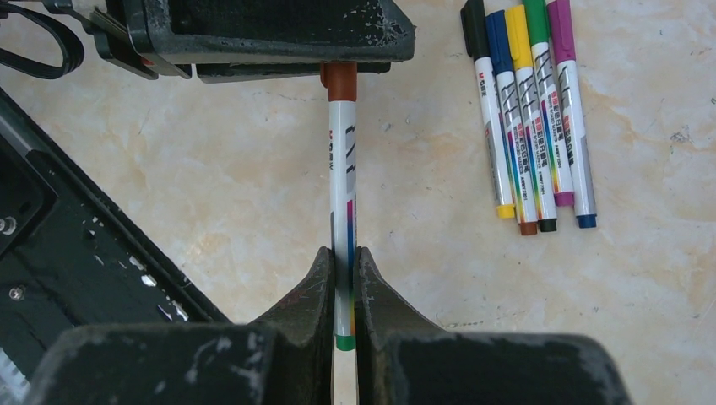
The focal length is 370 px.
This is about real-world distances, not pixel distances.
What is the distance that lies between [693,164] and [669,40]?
0.250 ft

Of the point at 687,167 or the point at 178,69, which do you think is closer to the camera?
the point at 178,69

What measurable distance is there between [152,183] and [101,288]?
0.271ft

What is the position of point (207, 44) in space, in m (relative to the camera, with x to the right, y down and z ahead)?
(-0.042, -0.045, 0.101)

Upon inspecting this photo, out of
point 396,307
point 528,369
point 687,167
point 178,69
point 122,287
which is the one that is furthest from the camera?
point 122,287

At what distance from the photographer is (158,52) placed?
9.7 cm

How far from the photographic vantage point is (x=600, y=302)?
0.207 metres

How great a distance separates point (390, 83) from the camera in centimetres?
24.1

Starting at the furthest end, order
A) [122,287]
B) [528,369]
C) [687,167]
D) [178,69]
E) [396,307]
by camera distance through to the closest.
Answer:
1. [122,287]
2. [687,167]
3. [178,69]
4. [396,307]
5. [528,369]

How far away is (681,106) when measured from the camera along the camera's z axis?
21.1 cm

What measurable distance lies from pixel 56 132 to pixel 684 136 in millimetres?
430

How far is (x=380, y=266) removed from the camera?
22.9cm

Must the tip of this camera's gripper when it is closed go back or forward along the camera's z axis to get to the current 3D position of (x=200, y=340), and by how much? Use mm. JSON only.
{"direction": "back", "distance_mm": 116}

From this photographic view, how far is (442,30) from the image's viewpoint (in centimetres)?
23.9

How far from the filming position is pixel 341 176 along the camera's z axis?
0.136 metres

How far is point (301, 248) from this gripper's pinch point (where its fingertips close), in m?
0.097

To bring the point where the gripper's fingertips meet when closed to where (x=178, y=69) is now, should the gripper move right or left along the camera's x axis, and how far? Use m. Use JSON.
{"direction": "left", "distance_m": 0.059}

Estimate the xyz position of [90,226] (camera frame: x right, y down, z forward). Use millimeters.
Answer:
(-196, 16, 265)

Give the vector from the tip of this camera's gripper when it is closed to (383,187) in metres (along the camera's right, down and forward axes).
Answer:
(0.020, -0.032, 0.086)

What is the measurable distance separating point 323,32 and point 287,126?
0.138 meters

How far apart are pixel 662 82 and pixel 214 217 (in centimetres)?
29.4

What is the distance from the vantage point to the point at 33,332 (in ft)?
0.839

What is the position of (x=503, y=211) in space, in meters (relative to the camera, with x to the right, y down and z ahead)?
(0.085, 0.004, 0.213)

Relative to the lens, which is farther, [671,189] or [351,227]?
[671,189]

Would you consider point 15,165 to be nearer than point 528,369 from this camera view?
No

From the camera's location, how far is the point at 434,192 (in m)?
0.229

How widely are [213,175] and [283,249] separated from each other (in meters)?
0.074
